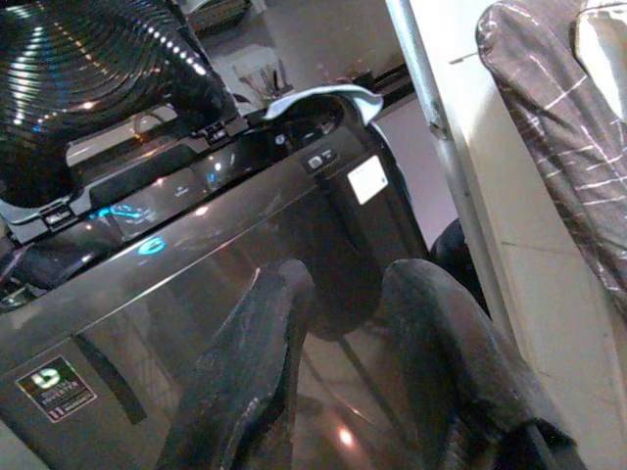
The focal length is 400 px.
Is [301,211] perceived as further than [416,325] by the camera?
Yes

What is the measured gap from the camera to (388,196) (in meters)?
0.574

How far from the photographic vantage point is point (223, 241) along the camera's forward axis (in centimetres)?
43.8

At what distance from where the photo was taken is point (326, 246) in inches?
19.95

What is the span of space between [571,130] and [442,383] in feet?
1.030

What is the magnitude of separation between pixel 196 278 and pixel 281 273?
35.6 centimetres

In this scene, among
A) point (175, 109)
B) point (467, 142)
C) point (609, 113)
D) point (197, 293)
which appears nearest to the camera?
point (609, 113)

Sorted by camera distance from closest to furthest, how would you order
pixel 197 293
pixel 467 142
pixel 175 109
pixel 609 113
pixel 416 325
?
pixel 416 325
pixel 609 113
pixel 197 293
pixel 467 142
pixel 175 109

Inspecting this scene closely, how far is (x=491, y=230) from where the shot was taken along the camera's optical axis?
60.9 cm

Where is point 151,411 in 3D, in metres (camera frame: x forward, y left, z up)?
(0.411, 0.171, -0.181)

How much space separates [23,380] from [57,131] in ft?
1.367

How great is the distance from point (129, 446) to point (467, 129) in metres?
0.559

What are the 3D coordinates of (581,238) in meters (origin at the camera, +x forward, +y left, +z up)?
(0.335, -0.224, -0.001)

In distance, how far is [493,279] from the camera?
666mm

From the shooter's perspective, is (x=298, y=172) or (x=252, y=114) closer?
(x=298, y=172)

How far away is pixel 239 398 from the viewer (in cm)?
5.9

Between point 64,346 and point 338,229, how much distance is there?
0.323 metres

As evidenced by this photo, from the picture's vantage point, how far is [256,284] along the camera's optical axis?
8.5cm

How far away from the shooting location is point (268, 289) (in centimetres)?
8.1

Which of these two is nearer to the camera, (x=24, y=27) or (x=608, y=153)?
(x=608, y=153)

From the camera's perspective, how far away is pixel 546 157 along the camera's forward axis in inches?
12.86

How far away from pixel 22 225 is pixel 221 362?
0.743m

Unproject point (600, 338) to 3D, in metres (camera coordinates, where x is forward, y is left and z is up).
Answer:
(0.572, -0.408, -0.145)
